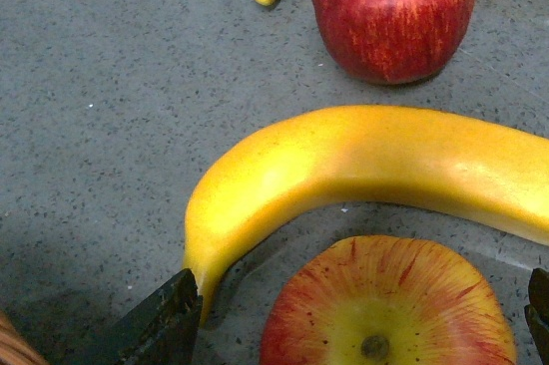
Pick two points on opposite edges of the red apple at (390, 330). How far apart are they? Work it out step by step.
True span: about 6.2 cm
Edge pixels: (265, 330), (509, 330)
Apparent span = 509 - 265 = 244 px
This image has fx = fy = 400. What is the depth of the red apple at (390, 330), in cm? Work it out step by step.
Distance from the camera = focal length * true span / apparent span = 400 * 6.2 / 244 = 10.2 cm
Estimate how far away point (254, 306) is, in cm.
17.0
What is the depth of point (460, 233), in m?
0.17
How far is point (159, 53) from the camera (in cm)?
23.5
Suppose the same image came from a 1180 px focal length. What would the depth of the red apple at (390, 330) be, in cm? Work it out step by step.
Distance from the camera = focal length * true span / apparent span = 1180 * 6.2 / 244 = 30.0 cm
